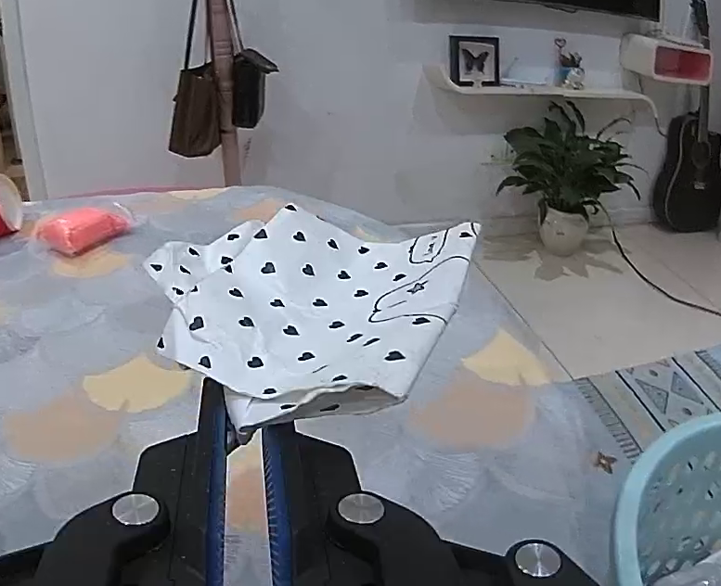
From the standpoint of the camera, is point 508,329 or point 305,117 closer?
point 508,329

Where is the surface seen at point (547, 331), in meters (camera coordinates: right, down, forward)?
(0.566, 0.118, 1.660)

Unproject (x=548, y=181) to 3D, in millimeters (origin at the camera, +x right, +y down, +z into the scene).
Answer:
(688, -386, 1954)

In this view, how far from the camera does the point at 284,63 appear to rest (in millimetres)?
1728

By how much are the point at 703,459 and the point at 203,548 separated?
0.429 m

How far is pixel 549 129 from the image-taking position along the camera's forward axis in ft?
6.549

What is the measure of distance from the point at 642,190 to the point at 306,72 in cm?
157.4

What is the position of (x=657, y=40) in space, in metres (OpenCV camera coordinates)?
(1.223, -0.948, 1.884)

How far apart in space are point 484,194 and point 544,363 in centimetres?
191.6

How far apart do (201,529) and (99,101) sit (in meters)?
1.874

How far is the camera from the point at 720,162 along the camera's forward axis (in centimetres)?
226.2

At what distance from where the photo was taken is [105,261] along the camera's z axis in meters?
0.385

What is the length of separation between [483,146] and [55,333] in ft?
6.334

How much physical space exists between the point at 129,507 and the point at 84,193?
6.416 feet

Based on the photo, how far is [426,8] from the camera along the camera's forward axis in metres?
1.749

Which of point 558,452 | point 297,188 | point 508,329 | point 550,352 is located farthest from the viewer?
point 297,188

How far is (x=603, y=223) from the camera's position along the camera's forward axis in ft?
7.467

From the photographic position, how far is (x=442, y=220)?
214.4 cm

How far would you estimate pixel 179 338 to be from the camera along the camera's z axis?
113 millimetres

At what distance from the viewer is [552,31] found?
6.214 feet

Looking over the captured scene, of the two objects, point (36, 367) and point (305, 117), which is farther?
point (305, 117)

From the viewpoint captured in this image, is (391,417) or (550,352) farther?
(550,352)

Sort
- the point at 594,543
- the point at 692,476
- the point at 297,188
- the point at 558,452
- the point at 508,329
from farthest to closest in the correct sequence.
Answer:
the point at 297,188 > the point at 692,476 > the point at 508,329 > the point at 558,452 > the point at 594,543
